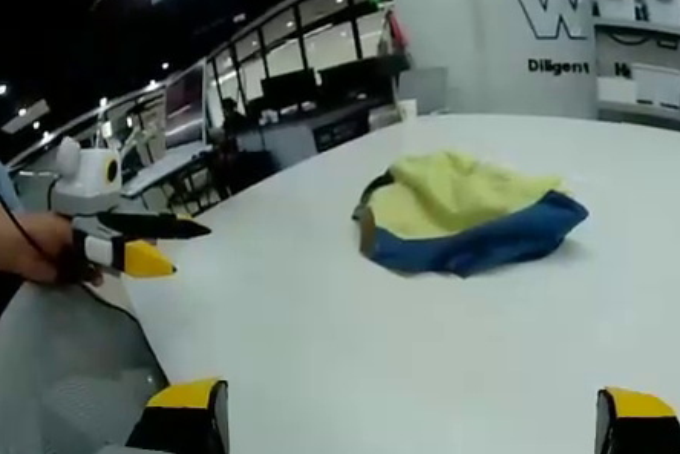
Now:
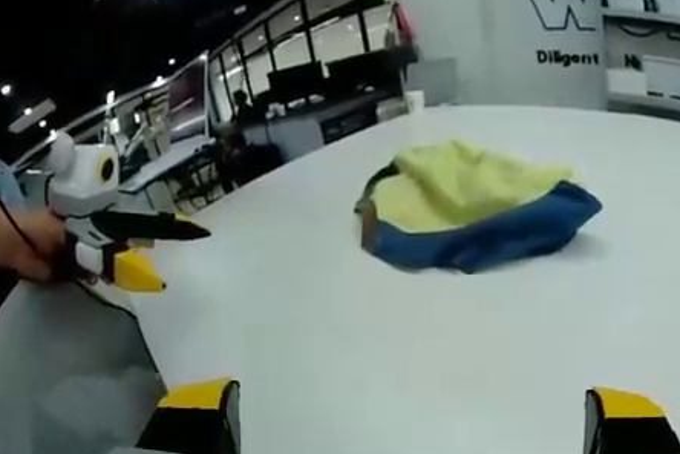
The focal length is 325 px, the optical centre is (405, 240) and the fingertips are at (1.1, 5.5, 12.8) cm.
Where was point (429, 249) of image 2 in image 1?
[425, 254]
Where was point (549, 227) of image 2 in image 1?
[538, 234]
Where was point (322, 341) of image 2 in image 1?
[324, 340]
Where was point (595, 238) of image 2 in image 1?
[582, 244]
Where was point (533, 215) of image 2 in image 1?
[523, 222]
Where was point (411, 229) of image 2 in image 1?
[407, 235]
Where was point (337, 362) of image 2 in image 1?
[339, 360]
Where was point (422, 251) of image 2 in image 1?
[417, 256]
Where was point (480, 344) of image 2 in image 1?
[474, 343]
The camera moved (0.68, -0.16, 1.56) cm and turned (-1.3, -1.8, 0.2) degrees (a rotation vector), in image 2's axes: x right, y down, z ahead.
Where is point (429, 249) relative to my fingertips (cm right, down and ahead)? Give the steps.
In image 1: (425, 254)
Lens distortion: small
With the camera's turn undone = (425, 254) rotated by (1.3, 1.8, -0.2) degrees = (435, 247)
Shift in x = 435 - 429 = 6 px, too small to triangulate
Estimated depth ≈ 31.3 cm
Right of the camera = (x - centre x) * depth / focal length = (429 - 405) * 31.3 / 325 = 2.3 cm
Down from the camera = (y - centre y) * depth / focal length = (249 - 240) * 31.3 / 325 = 0.9 cm
Offset = (right, down, depth) - fingertips = (2.3, 0.9, 31.3) - (1.1, 5.5, 12.8) = (1.2, -4.6, 18.5) cm
Would closing now pinch that exact spot? no
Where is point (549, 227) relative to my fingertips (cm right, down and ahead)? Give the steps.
In image 1: (538, 234)
Lens distortion: small
With the camera's turn undone = (538, 234) rotated by (1.3, 1.8, -0.2) degrees = (550, 226)
Shift in x = 550 - 549 = 1 px, too small to triangulate
Estimated depth ≈ 28.4 cm
Right of the camera ≈ 13.4 cm
Down from the camera ≈ -1.2 cm
Offset = (right, down, depth) - fingertips = (13.4, -1.2, 28.4) - (1.1, 5.5, 12.8) = (12.3, -6.7, 15.6) cm
Would closing now pinch that exact spot? no
